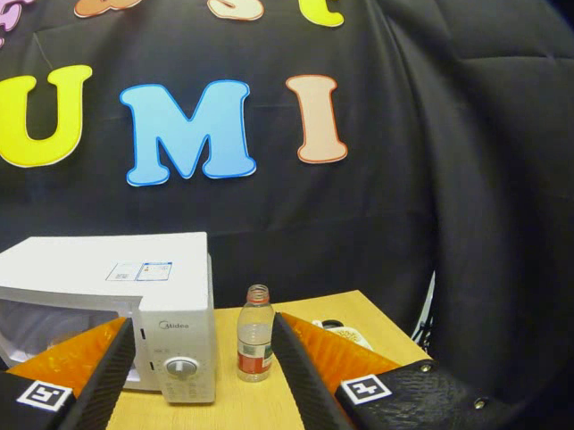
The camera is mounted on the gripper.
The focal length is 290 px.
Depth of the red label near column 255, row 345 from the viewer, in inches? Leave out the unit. 15.2
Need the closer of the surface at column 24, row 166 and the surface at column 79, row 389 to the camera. surface at column 79, row 389
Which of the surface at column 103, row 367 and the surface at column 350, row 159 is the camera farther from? surface at column 350, row 159
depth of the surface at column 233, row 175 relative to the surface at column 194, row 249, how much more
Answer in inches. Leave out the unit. 10.5
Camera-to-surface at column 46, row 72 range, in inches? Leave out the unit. 18.7
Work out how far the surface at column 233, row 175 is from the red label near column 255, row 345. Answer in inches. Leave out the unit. 19.4
